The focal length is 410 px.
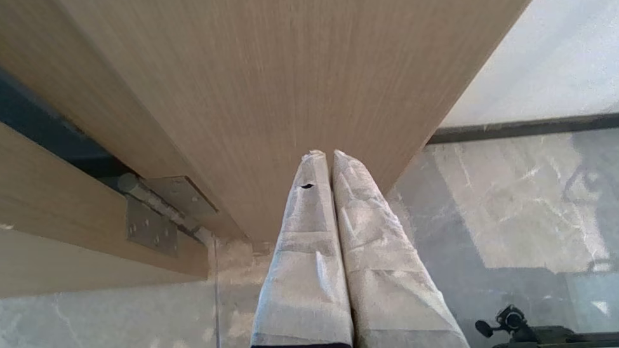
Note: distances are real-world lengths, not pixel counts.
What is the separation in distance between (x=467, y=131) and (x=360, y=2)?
0.635 metres

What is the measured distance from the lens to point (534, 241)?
70.0 cm

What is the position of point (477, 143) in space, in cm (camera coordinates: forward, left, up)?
(75.3, -29.8, 5.3)

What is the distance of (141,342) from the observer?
2.061 ft

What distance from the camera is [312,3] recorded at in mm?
162

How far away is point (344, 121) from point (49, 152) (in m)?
0.189

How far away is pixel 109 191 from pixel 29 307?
1.546 feet

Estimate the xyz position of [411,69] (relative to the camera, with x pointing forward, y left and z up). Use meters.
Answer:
(0.215, -0.051, 0.053)

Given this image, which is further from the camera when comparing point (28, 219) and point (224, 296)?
point (224, 296)

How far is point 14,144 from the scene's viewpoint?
0.728 feet

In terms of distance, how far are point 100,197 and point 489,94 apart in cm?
53.6

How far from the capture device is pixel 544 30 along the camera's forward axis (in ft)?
1.559

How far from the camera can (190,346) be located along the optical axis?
62.8cm

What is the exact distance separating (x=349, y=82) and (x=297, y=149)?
0.309 feet

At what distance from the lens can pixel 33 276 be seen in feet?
1.345

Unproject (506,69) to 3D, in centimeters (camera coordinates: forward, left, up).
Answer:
(55.1, -25.5, 13.5)

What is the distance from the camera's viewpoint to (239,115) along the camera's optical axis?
0.805 feet

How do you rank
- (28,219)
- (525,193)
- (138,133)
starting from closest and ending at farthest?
(28,219) < (138,133) < (525,193)

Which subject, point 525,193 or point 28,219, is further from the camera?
point 525,193

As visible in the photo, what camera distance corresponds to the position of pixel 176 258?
1.629ft

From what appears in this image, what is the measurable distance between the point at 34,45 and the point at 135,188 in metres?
0.205

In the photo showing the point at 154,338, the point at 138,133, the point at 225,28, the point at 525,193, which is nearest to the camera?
the point at 225,28
